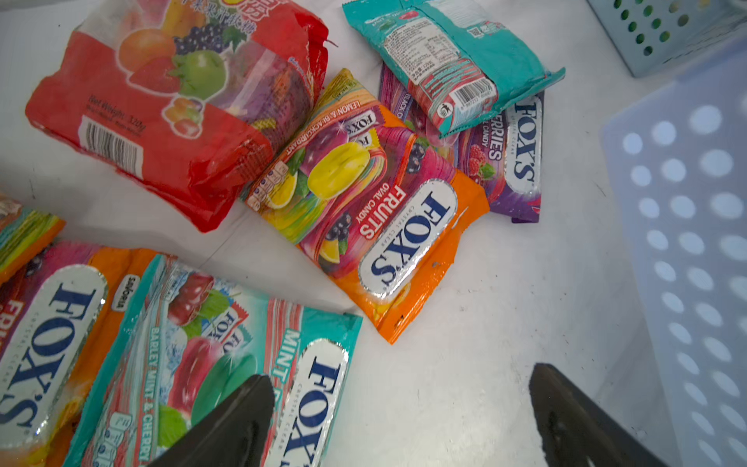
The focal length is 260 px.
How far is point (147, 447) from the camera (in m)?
0.164
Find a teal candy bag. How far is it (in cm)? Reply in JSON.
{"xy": [468, 69], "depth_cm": 18.8}
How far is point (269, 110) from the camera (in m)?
0.170
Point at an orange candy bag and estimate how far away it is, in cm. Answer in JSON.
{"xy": [362, 195], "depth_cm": 18.3}
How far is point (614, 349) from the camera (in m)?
0.226
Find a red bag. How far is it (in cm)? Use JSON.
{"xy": [183, 90], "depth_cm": 15.9}
